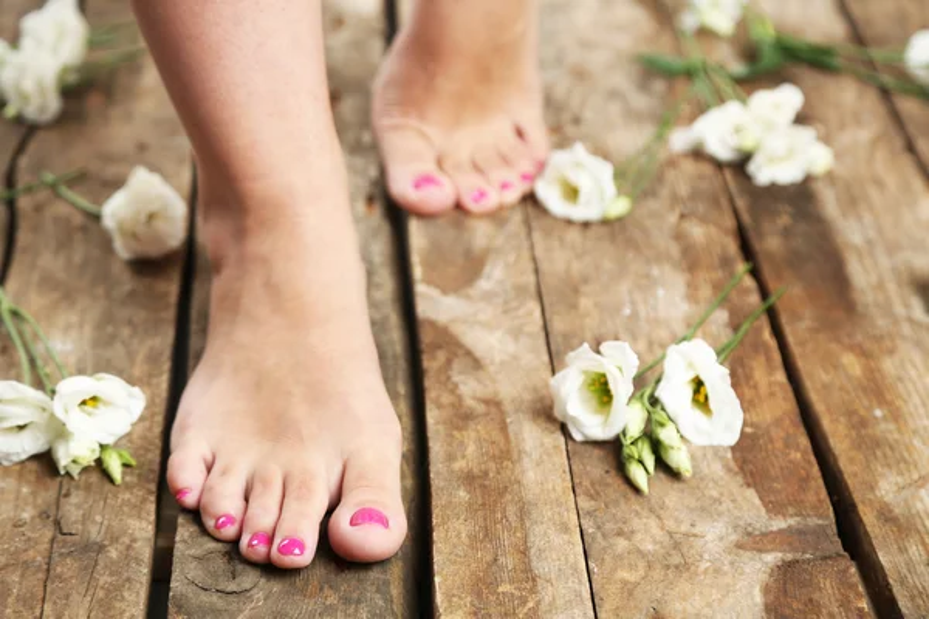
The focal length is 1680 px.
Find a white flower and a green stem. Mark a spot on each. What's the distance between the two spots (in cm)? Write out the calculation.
White flower: at (700, 395), depth ≈ 60.0 cm
Green stem: at (703, 316), depth ≈ 66.7 cm
Offset in the image plane ≈ 3.0 cm
Depth offset = 66.7 - 60.0 = 6.7 cm
Total distance = √(offset in the image plane² + depth offset²) = √(3.0² + 6.7²) = 7.3 cm
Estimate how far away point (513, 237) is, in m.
0.707
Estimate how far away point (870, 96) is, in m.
0.808
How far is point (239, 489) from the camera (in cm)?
58.6
